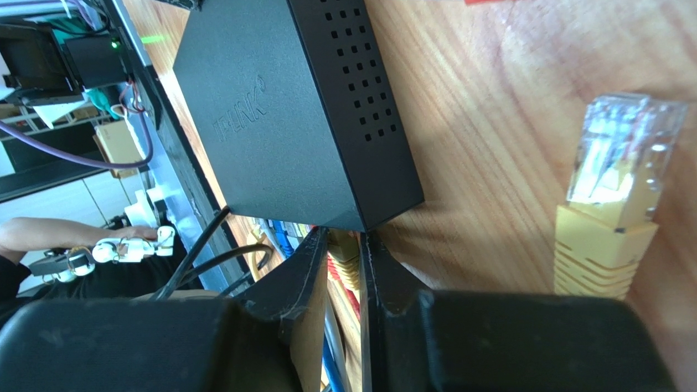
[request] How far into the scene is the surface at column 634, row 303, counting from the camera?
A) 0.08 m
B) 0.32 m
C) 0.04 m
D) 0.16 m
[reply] A
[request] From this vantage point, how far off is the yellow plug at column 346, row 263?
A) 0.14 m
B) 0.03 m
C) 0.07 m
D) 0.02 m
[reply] A
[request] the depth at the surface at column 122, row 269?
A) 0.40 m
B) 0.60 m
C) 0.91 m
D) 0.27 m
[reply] C
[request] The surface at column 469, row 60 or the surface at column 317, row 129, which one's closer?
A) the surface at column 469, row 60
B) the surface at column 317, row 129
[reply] A
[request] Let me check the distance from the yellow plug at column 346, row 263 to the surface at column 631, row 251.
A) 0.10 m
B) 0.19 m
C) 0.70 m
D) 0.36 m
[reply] A
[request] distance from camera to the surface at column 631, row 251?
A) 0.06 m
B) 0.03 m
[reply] A
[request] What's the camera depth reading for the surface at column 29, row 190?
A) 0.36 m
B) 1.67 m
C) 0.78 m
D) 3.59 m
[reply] D
